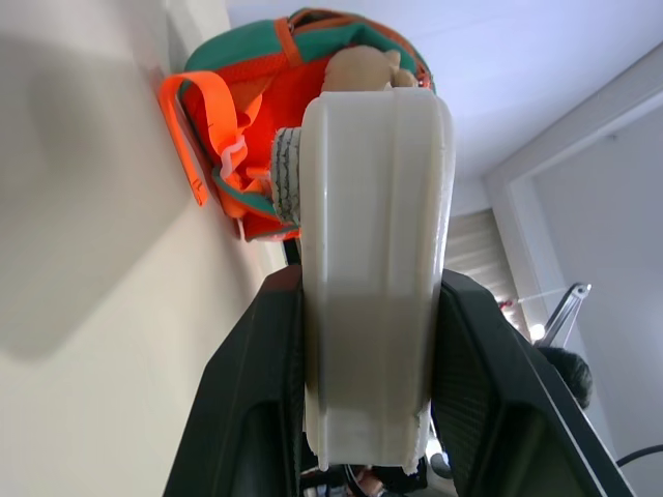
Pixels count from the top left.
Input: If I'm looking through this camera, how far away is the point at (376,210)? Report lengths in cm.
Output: 7.5 centimetres
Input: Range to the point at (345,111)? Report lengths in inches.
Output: 2.9 inches
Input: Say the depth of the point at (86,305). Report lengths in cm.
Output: 12.1 centimetres
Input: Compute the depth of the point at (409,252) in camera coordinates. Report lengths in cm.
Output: 7.5 centimetres
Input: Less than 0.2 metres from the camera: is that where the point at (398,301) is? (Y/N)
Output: Y
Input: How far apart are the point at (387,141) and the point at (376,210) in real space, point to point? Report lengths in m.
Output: 0.013 metres
